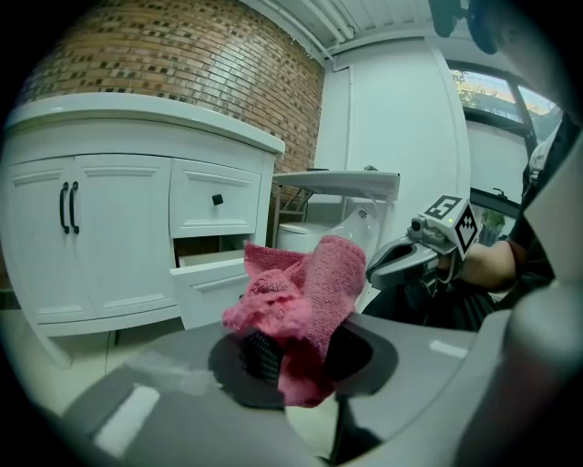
Does the cloth lie farther from the camera than point [305, 200]? Answer N/A if you can't see it.
No.
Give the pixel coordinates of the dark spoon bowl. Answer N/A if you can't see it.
N/A
